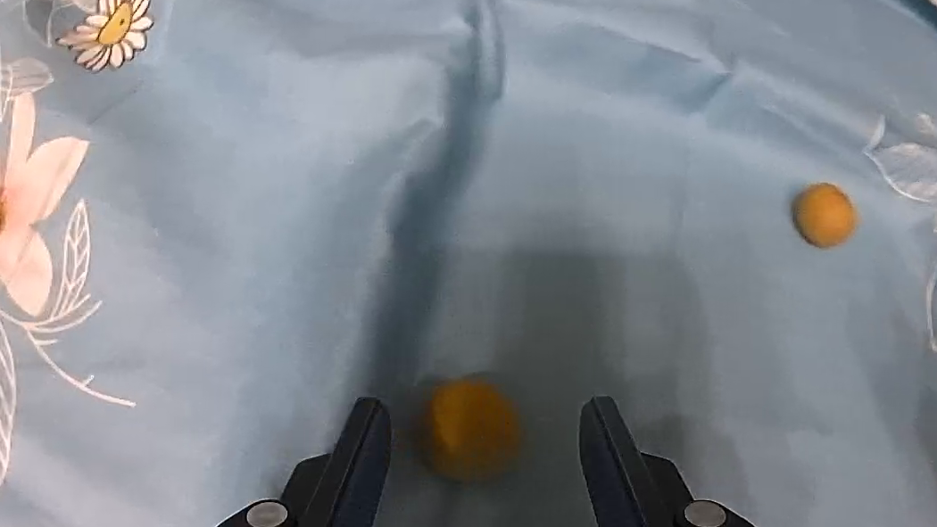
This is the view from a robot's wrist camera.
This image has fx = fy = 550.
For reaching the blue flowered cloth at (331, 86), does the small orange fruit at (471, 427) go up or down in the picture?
up
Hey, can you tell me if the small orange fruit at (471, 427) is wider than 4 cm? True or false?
false
